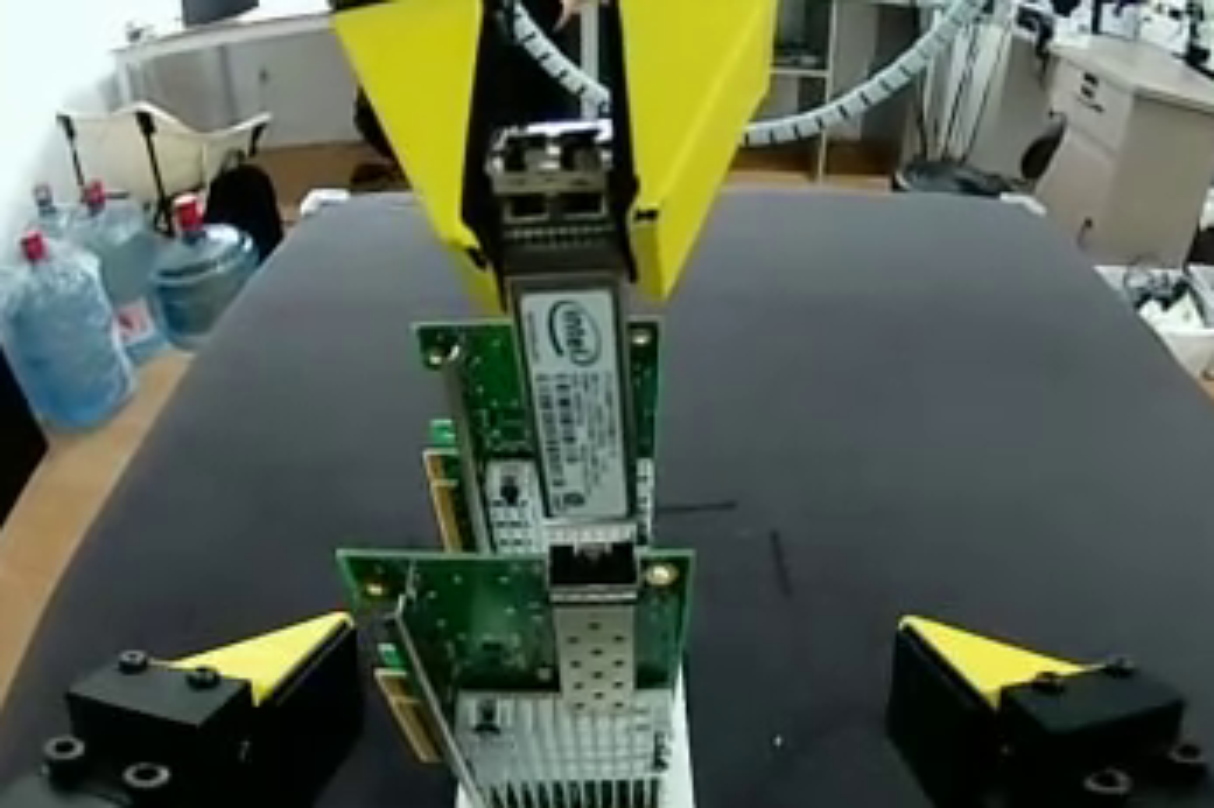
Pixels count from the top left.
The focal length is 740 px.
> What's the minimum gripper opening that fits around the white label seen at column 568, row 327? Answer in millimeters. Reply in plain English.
To fit around the white label seen at column 568, row 327, the fingers should spread 13 millimeters.
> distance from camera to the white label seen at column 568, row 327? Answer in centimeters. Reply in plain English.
The distance from the camera to the white label seen at column 568, row 327 is 10.5 centimeters.
